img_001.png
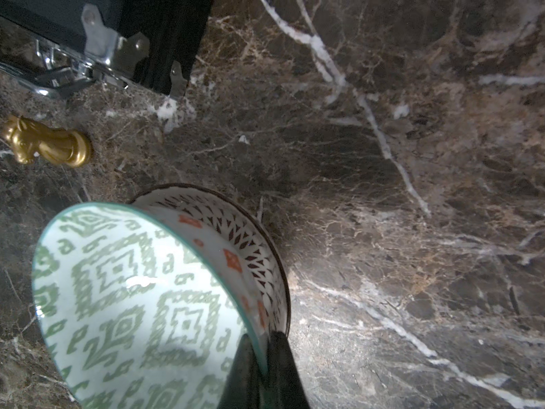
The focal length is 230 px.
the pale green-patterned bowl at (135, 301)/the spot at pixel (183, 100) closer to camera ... The pale green-patterned bowl at (135, 301)
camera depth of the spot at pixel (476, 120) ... 13.7 cm
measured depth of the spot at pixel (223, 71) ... 16.3 cm
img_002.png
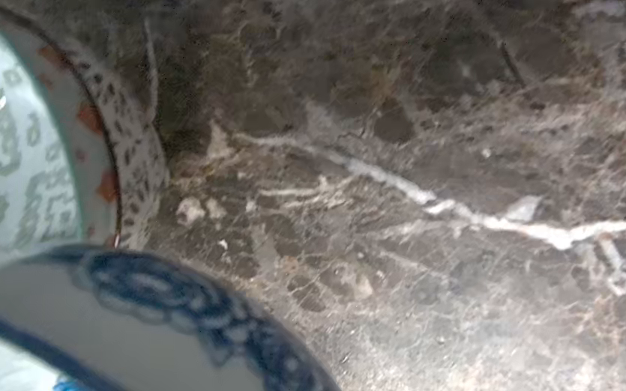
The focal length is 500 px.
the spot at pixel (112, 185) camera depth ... 18.9 cm
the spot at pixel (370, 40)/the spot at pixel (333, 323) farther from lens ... The spot at pixel (333, 323)
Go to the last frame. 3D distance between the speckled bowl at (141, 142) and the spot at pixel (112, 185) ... 2.4 cm
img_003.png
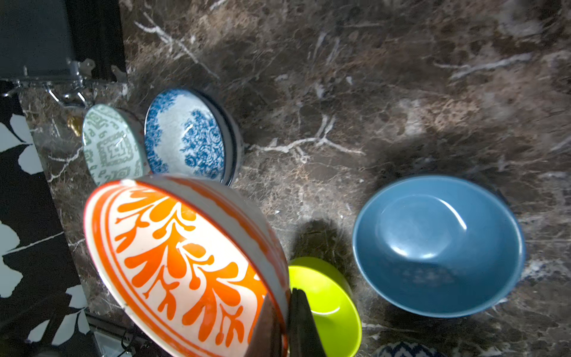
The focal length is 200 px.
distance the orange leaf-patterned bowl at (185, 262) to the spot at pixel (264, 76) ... 19.8 cm
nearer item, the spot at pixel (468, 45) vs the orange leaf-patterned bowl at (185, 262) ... The orange leaf-patterned bowl at (185, 262)
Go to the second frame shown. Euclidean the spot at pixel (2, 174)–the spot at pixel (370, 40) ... 17.0 cm
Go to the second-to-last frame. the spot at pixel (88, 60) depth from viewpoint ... 20.0 cm
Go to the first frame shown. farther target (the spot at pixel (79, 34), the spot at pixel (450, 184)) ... The spot at pixel (450, 184)
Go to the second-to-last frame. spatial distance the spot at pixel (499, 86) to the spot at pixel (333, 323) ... 12.0 cm
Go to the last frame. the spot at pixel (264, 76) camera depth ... 23.4 cm
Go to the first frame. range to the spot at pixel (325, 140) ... 15.5 cm
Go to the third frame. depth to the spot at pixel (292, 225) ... 25.9 cm
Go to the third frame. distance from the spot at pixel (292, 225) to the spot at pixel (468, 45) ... 23.0 cm
